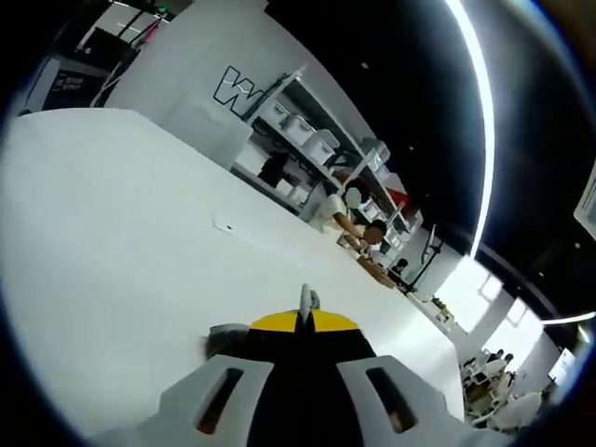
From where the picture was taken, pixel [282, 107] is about 6.2 ft away.
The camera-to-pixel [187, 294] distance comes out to 0.5 ft.
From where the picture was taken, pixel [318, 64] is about 7.0 ft away.
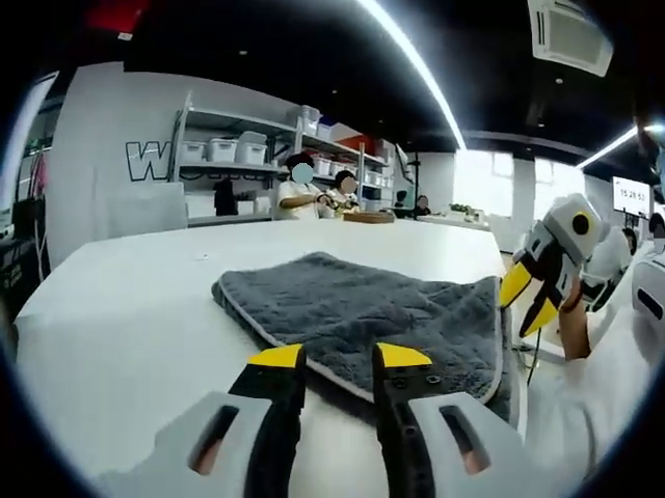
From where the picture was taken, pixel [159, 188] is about 2.8 ft away.
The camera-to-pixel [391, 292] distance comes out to 0.9 ft.
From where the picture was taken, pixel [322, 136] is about 9.7 ft away.
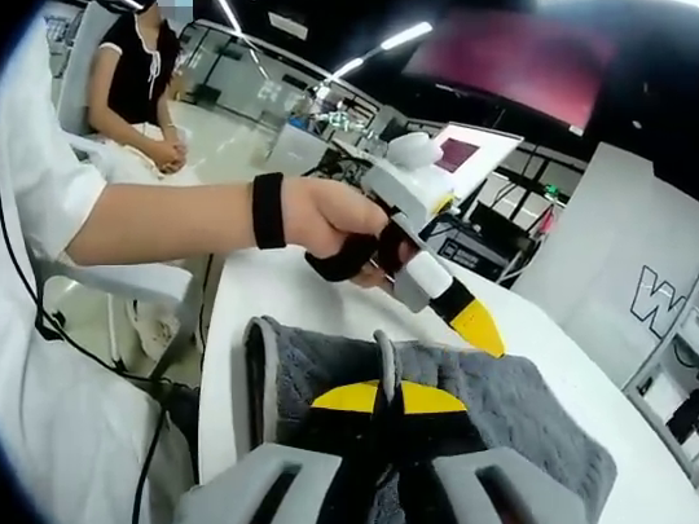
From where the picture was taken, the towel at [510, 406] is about 0.6 ft away.
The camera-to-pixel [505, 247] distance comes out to 8.2 ft.
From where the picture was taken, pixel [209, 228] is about 0.6 ft away.
